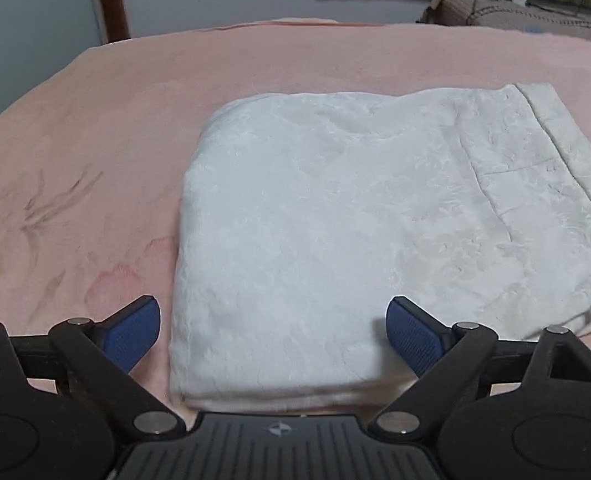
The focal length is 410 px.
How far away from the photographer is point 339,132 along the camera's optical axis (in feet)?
0.885

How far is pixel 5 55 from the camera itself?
0.784 meters

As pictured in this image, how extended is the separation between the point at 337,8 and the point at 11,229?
4.404 feet

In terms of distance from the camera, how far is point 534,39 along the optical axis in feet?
1.859

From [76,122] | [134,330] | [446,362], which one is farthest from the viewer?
[76,122]

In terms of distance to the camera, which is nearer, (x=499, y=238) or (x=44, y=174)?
(x=499, y=238)

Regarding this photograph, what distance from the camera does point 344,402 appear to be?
0.486ft

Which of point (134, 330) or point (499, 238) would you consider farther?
point (499, 238)

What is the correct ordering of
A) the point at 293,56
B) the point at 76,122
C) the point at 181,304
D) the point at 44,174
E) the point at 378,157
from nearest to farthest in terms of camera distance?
the point at 181,304
the point at 378,157
the point at 44,174
the point at 76,122
the point at 293,56

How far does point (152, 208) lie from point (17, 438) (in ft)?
0.742

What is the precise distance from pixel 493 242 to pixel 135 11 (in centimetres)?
156.6

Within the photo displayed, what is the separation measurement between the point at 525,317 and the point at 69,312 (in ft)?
0.741

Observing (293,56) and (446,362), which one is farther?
(293,56)

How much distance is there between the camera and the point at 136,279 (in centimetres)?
22.0

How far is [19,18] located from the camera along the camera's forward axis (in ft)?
2.658

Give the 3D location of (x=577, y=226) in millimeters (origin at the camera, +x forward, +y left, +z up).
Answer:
(196, -160, 4)

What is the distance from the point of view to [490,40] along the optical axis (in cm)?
54.2

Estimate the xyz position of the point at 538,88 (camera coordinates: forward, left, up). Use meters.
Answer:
(0.275, -0.195, 0.116)

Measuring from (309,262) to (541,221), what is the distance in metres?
0.134

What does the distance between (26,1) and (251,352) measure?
119.2cm

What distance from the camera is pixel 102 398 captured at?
0.069 meters

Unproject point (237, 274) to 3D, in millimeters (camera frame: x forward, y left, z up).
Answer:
(176, 24, -15)

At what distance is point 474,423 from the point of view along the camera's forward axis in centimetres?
6.3
